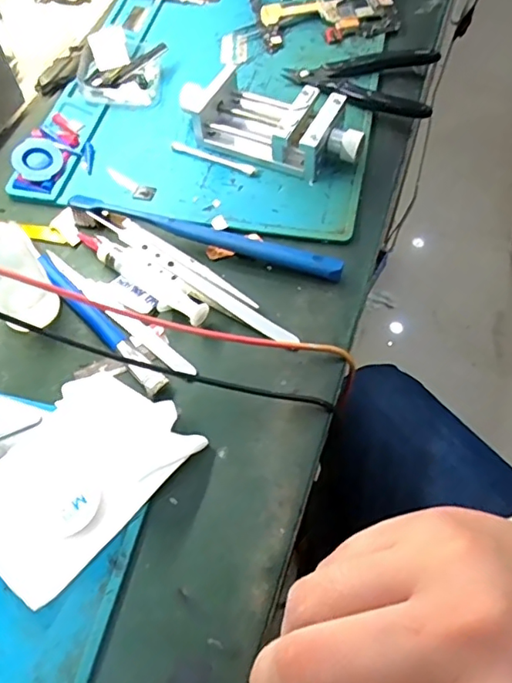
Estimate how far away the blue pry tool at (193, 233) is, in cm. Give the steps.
Edges: (70, 198), (342, 273)
Physical size parallel to the image plane ≈ 18.4 cm
Apparent size = sqrt((342 - 70)^2 + (273 - 198)^2) = 282 px
Focal length ≈ 550 px
Distance from the camera = focal length * physical size / apparent size = 550 * 18.4 / 282 = 35.9 cm
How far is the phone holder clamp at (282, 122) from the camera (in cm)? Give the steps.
Edges: (180, 91), (360, 150)
Physical size parallel to the image plane ≈ 13.7 cm
Apparent size = sqrt((360 - 180)^2 + (150 - 91)^2) = 189 px
Distance from the camera = focal length * physical size / apparent size = 550 * 13.7 / 189 = 39.9 cm
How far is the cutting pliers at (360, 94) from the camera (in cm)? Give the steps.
Edges: (285, 75), (440, 55)
Physical size parallel to the image plane ≈ 12.4 cm
Apparent size = sqrt((440 - 285)^2 + (75 - 55)^2) = 156 px
Distance from the camera = focal length * physical size / apparent size = 550 * 12.4 / 156 = 43.7 cm
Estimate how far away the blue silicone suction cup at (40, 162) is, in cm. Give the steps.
Edges: (10, 159), (64, 159)
Physical size parallel to the image plane ≈ 3.9 cm
Apparent size = 64 - 10 = 54 px
Distance from the camera = focal length * physical size / apparent size = 550 * 3.9 / 54 = 39.7 cm
